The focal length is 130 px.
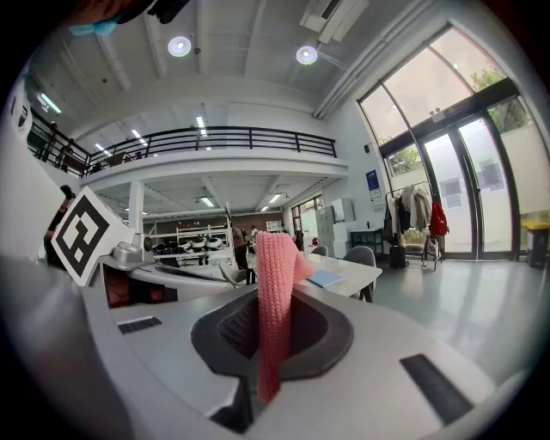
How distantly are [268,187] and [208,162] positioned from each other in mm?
2384

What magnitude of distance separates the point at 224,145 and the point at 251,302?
3.481 meters

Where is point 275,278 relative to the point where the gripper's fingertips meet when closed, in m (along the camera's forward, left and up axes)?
(-0.032, -0.006, 0.016)

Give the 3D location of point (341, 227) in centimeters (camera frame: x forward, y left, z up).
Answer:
(331.3, -175.0, -25.0)

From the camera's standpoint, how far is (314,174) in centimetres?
329.1

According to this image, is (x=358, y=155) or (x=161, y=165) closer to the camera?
(x=161, y=165)

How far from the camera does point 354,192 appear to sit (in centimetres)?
332.8

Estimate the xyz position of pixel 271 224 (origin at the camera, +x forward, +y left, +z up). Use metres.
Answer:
(5.786, 0.239, -0.296)

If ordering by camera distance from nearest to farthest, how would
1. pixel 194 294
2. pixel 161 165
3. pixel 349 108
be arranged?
pixel 194 294
pixel 161 165
pixel 349 108

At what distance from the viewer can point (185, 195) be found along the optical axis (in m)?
3.879

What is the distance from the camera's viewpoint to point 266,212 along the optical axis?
5.772 m

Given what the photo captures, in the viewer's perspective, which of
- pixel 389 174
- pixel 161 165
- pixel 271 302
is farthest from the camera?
pixel 389 174

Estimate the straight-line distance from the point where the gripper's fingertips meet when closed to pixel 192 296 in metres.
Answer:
0.073

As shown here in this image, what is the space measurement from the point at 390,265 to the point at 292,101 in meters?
5.146

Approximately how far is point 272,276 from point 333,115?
524.1 centimetres

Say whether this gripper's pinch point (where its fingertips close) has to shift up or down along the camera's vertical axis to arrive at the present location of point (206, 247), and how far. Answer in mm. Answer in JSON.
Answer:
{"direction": "down", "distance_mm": 575}

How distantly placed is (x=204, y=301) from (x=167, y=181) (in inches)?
164.51

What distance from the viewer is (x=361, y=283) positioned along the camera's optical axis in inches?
21.61

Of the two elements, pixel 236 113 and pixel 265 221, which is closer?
pixel 236 113

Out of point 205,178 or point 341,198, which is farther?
point 341,198

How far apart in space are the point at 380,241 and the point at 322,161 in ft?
8.201

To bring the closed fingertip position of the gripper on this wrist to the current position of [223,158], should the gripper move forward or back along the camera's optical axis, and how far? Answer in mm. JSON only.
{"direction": "forward", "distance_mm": 2408}

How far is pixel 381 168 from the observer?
8.153ft

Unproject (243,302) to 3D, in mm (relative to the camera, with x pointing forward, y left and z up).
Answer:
(73, 22, -54)

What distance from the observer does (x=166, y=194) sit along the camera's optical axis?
3.500 meters

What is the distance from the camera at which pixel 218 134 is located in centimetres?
273.5

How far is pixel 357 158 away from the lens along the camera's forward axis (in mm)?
3077
